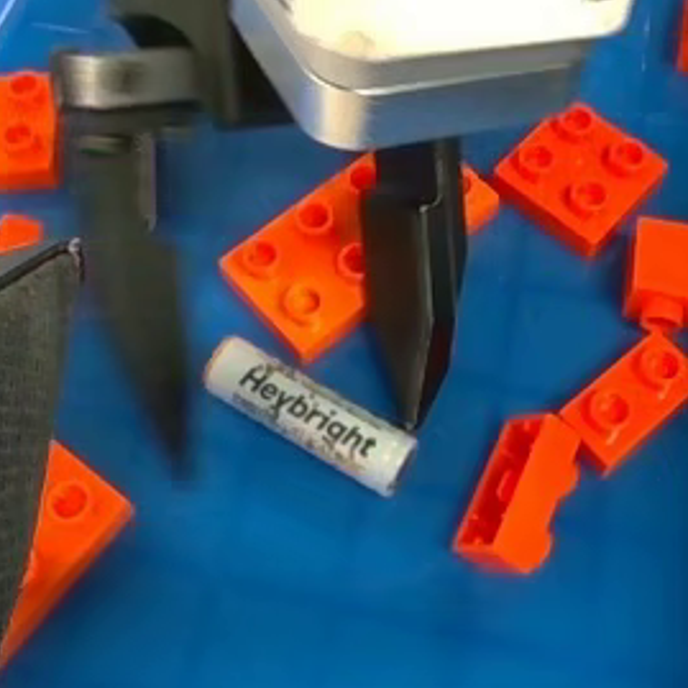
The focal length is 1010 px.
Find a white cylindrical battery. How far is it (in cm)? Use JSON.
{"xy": [367, 448], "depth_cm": 20.1}
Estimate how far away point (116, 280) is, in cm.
18.7
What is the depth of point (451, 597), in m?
0.195
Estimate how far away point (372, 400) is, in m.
0.216
